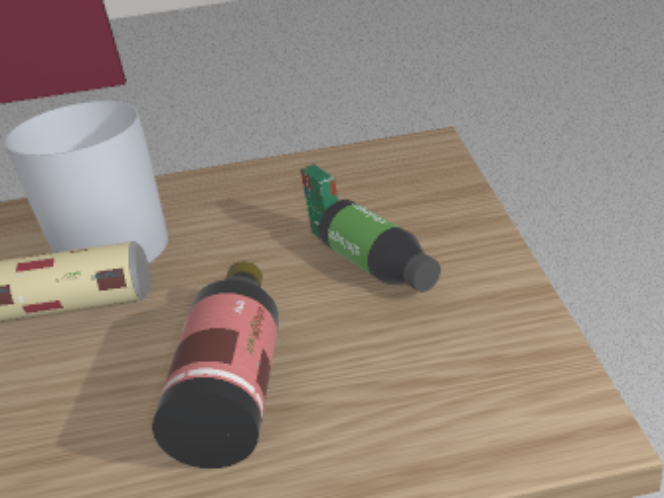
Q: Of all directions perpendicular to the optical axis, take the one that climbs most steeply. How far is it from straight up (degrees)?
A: 32
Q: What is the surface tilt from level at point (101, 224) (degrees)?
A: 87
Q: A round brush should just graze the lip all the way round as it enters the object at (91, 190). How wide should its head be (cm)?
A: 12
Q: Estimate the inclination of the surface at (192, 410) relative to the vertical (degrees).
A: 0
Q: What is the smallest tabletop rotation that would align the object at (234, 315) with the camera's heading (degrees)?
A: 8
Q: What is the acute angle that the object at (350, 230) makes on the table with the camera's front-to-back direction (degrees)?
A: 30
